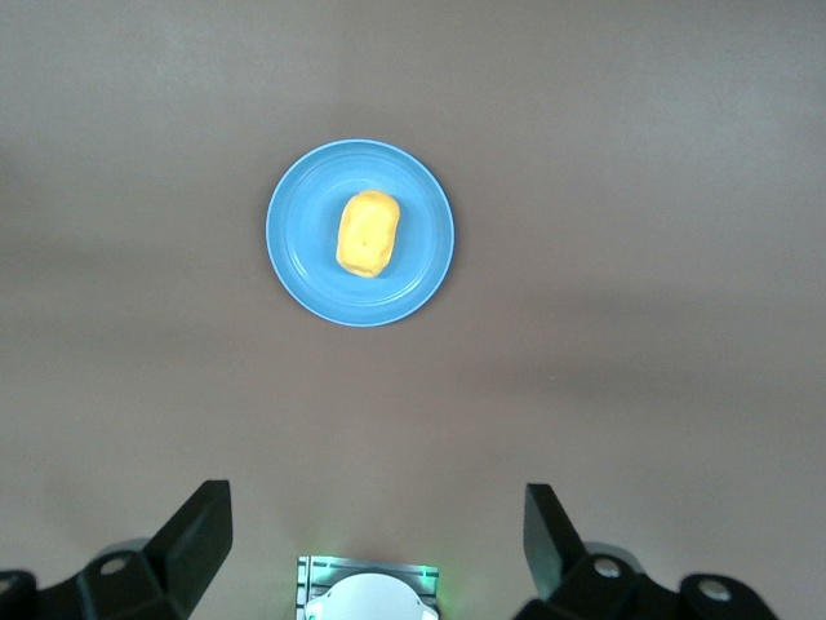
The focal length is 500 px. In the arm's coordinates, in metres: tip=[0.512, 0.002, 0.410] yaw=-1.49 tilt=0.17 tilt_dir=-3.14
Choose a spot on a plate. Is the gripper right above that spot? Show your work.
Plate: at (311, 194)
Where the gripper would land: (407, 263)
Offset right in the picture ≈ -0.101 m
Offset up in the picture ≈ 0.076 m
Picture right, in the arm's axes = (cos(yaw), sin(yaw)) = (cos(-1.49), sin(-1.49)) = (0.081, -0.997)
Picture up, in the arm's axes = (-sin(yaw), cos(yaw)) = (0.997, 0.081)
Move = offset right × picture right + offset up × picture up = -0.101 × (0.081, -0.997) + 0.076 × (0.997, 0.081) = (0.068, 0.107) m
Target = tip + move = (0.512, 0.002) + (0.068, 0.107) = (0.580, 0.109) m
Length of the move = √(0.068² + 0.107²) = 0.127 m
Lined up (within 0.02 m)? 0.127 ≥ 0.02, so no
